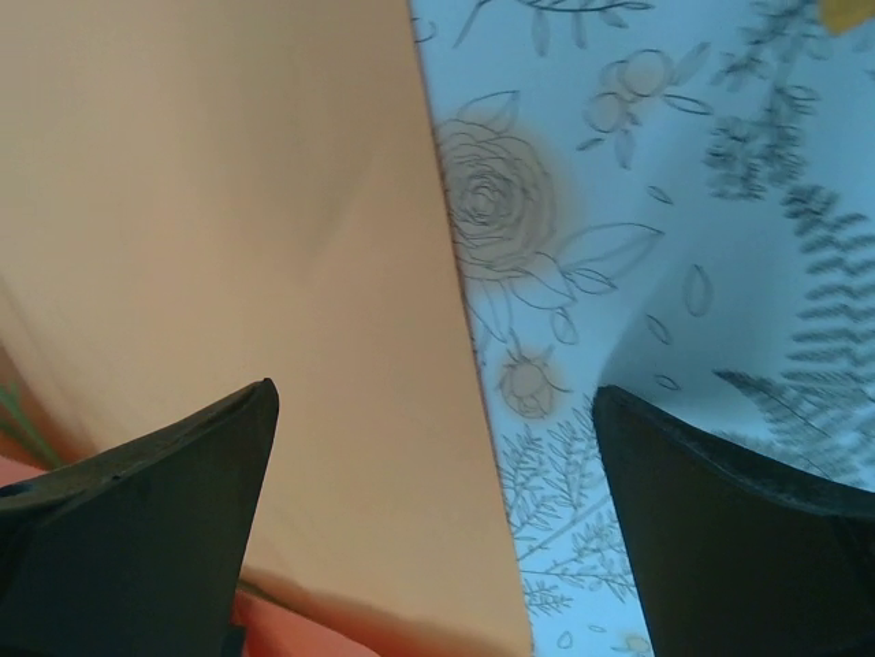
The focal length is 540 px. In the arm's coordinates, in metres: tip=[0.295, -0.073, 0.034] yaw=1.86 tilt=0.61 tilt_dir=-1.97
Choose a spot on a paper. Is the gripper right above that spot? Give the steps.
Paper: pixel (223, 208)
Spot straight below the gripper: (467, 359)
Offset right in the picture ≈ -0.093 m
Offset up in the picture ≈ 0.036 m
Picture right, in the arm's axes = (cos(yaw), sin(yaw)) = (cos(1.86), sin(1.86)) = (-0.285, 0.958)
Picture up, in the arm's axes = (-sin(yaw), cos(yaw)) = (-0.958, -0.285)
Move = offset right · picture right + offset up · picture up = -0.093 · (-0.285, 0.958) + 0.036 · (-0.958, -0.285) = (-0.008, -0.099) m
Goal = tip + move = (0.295, -0.073) + (-0.008, -0.099) = (0.287, -0.172) m
Length of the move = √((-0.008)² + (-0.099)²) = 0.099 m
Lined up (within 0.02 m)? 0.099 ≥ 0.02, so no
